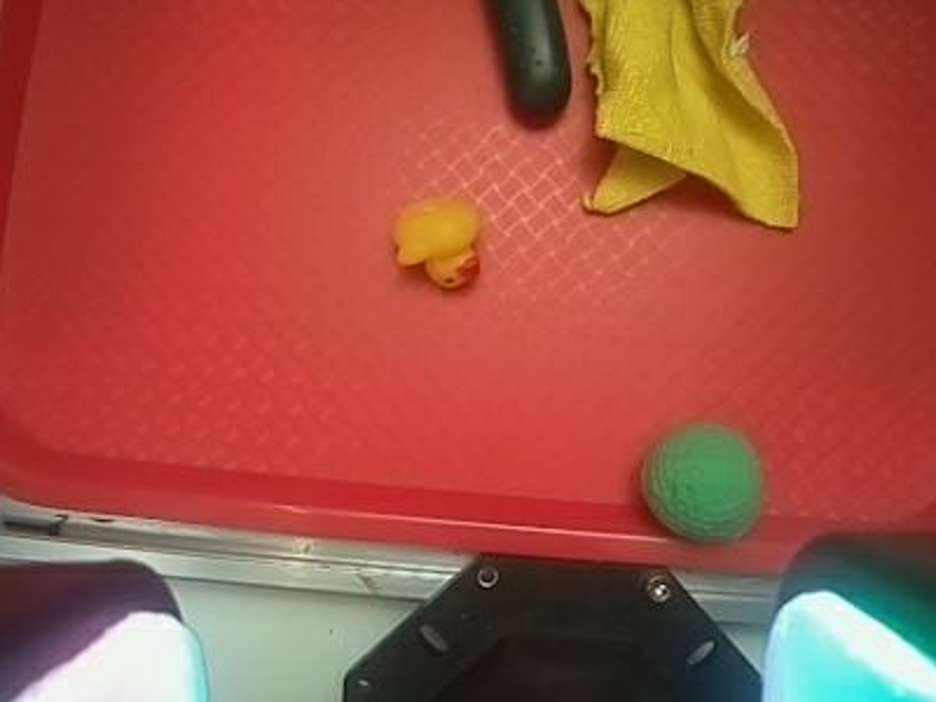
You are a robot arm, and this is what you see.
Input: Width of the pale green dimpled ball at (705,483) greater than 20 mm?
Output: Yes
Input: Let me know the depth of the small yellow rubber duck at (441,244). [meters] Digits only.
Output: 0.280
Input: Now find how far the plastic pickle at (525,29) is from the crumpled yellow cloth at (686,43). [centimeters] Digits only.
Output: 6.2
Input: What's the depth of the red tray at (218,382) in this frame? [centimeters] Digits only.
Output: 28.8
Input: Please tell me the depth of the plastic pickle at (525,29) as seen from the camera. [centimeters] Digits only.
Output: 28.4
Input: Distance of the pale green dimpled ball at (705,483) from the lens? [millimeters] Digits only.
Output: 257
